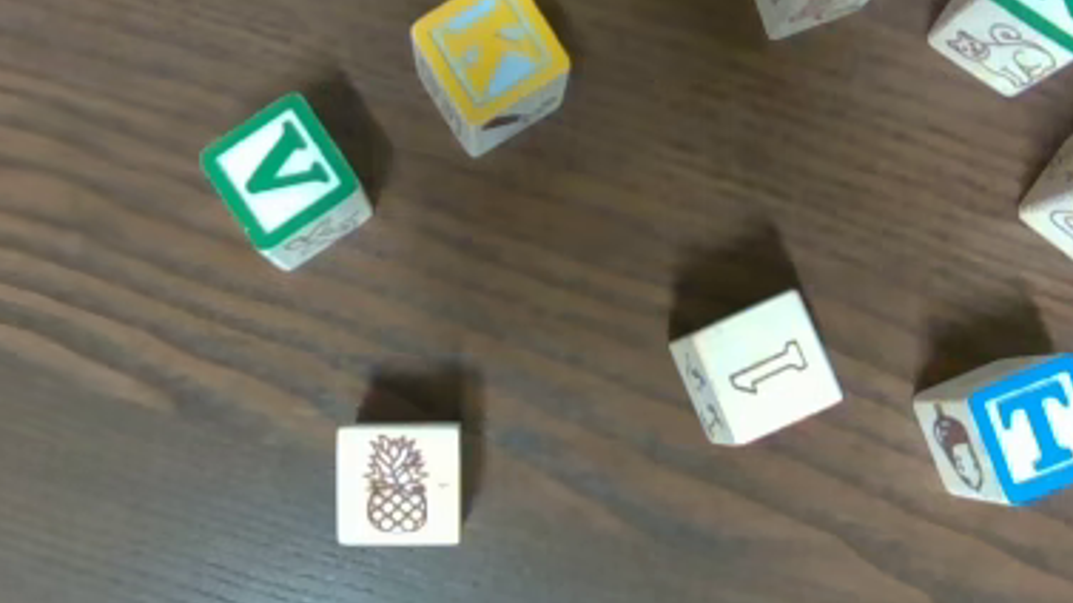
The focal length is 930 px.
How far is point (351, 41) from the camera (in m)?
0.260
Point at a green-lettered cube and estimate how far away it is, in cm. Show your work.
Position in the image: (280, 172)
Edge pixels: (237, 216), (337, 150)
Size in the image = sqrt((337 - 237)^2 + (216 - 150)^2) = 120 px
True size: about 3.0 cm
Distance = focal length * true size / size in the image = 930 * 3.0 / 120 = 23.2 cm
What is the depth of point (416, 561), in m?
0.259
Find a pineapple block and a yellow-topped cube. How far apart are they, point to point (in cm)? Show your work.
Pineapple block: at (399, 456), depth: about 22.8 cm
Yellow-topped cube: at (493, 63), depth: about 22.8 cm
Offset in the image plane: about 10.0 cm
Depth offset = 22.8 - 22.8 = 0.0 cm
Straight-line distance = sqrt(offset in the image plane^2 + depth offset^2) = sqrt(10.0^2 + 0.0^2) = 10.0 cm
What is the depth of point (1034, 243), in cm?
25.9
